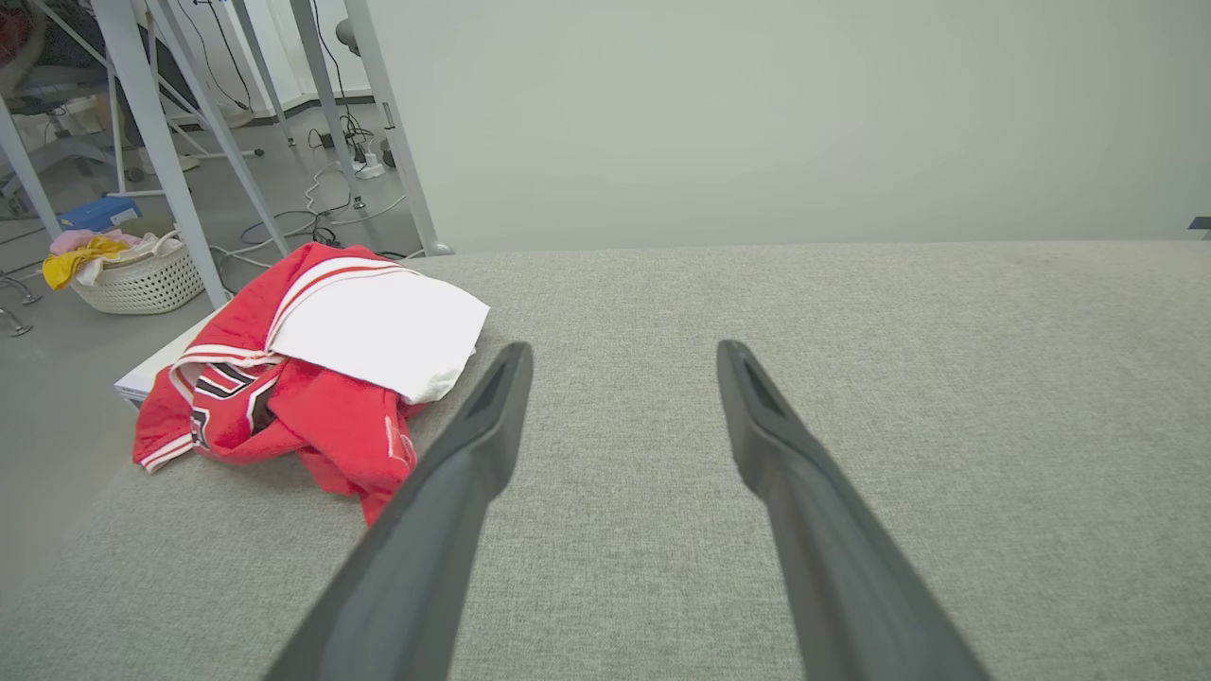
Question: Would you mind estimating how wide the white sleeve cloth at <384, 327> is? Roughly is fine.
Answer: About 0.10 m

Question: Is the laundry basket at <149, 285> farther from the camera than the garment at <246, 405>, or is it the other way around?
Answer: The laundry basket

